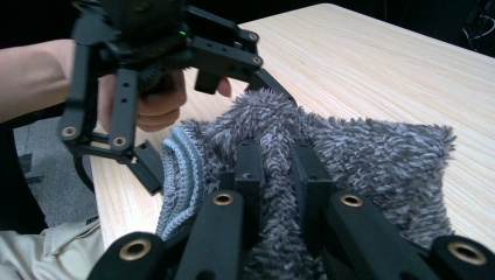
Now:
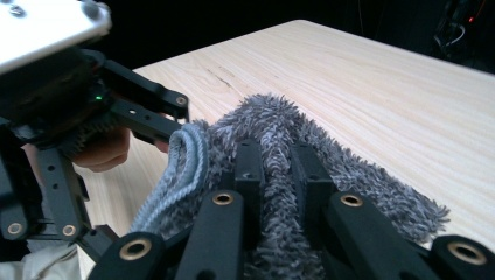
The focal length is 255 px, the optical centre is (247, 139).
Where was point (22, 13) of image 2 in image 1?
out of view
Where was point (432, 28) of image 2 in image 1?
[462, 19]
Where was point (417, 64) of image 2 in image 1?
[455, 57]
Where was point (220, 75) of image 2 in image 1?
hidden
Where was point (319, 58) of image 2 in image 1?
[348, 46]
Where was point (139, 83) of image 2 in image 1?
moved
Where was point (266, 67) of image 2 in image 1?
[292, 51]
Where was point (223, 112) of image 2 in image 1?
hidden
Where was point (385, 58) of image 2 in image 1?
[420, 49]
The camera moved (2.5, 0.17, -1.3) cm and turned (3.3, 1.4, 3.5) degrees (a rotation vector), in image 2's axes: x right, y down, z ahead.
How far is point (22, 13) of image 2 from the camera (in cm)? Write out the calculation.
In image 1: out of view, so can't triangulate
Estimated depth: about 10.5 cm
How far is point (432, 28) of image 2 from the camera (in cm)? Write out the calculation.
In image 1: (462, 19)
Lens distortion: small
Corrected for the turn = (462, 19) rotated by (-3.3, -1.4, -3.5) degrees = (439, 27)
Disparity in x = 439 - 432 = 7 px, too small to triangulate
Estimated depth: about 139.2 cm
